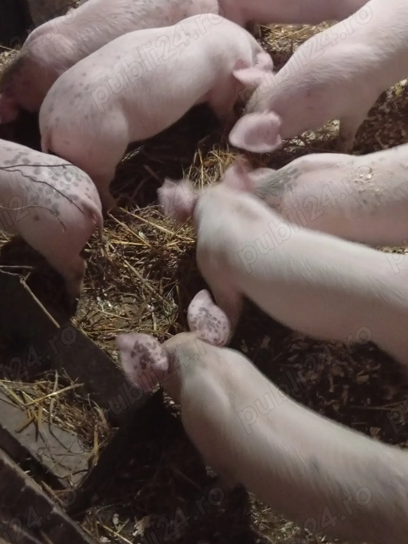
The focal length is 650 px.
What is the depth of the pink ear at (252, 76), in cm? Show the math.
Edges: (235, 78), (273, 73)
True size ~ 10.3 cm
Apparent size = sqrt((273 - 235)**2 + (78 - 73)**2) = 38 px
Depth = focal length * true size / apparent size = 650 * 10.3 / 38 = 176.2 cm
